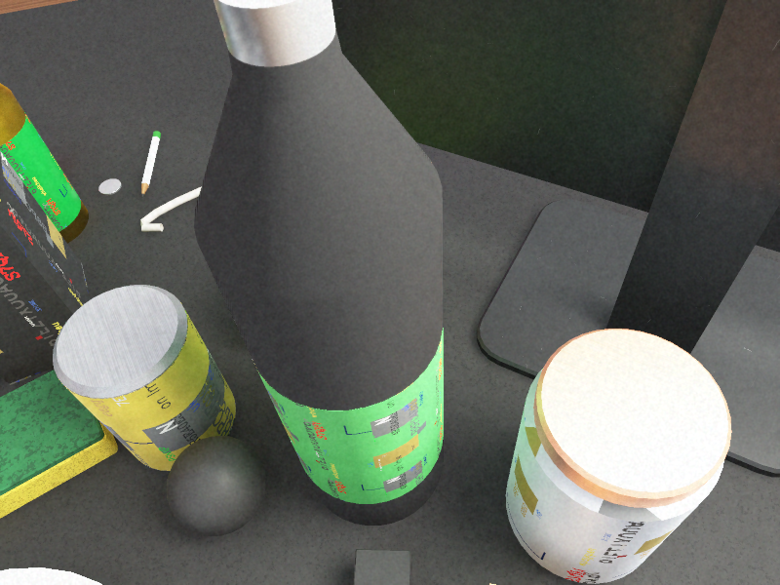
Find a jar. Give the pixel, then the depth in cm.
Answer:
[613,452], 25.8 cm

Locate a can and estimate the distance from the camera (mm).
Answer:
[144,372], 329 mm

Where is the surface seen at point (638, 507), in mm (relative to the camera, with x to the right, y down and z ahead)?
(102, 89, 260)

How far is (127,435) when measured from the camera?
36.4 cm

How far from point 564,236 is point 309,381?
31.5 centimetres

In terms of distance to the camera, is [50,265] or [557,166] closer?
[557,166]

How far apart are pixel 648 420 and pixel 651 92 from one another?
169 millimetres

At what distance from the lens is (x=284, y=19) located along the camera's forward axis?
0.15m

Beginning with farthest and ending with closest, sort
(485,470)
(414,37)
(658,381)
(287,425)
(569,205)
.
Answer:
(569,205) > (485,470) > (414,37) > (287,425) > (658,381)

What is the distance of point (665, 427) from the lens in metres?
0.26

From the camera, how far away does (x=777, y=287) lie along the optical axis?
0.45 metres

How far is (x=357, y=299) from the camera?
20.1 cm

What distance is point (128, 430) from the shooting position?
14.10 inches

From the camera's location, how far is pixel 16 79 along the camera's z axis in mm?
702

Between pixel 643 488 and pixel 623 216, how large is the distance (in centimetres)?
30.3

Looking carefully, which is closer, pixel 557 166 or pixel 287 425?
pixel 287 425

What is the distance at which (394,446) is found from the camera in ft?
0.97

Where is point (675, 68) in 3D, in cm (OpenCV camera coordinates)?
(14.0, -11.0, 30.9)

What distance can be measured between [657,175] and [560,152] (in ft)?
0.19
